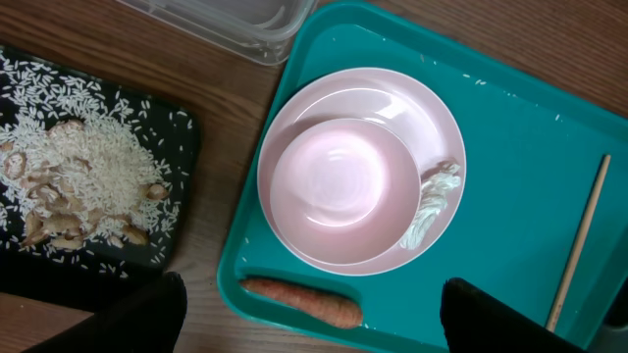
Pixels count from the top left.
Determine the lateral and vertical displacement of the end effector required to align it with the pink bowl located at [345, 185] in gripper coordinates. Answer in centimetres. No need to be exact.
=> right by 3 centimetres, then down by 6 centimetres
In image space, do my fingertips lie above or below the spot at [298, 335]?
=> above
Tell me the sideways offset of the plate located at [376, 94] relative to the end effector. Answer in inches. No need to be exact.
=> right by 2 inches
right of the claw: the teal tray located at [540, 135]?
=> yes
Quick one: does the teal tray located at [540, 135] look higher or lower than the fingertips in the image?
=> higher
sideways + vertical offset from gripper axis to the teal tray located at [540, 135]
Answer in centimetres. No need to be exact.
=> right by 22 centimetres, then down by 3 centimetres
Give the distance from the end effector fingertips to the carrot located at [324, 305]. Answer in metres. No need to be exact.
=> 0.23 metres
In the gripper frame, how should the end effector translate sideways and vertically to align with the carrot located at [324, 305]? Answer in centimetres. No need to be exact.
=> right by 1 centimetre, then down by 17 centimetres
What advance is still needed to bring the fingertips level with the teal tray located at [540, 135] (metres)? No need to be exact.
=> 0.23 metres
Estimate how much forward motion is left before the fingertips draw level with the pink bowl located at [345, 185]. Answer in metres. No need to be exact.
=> 0.19 metres
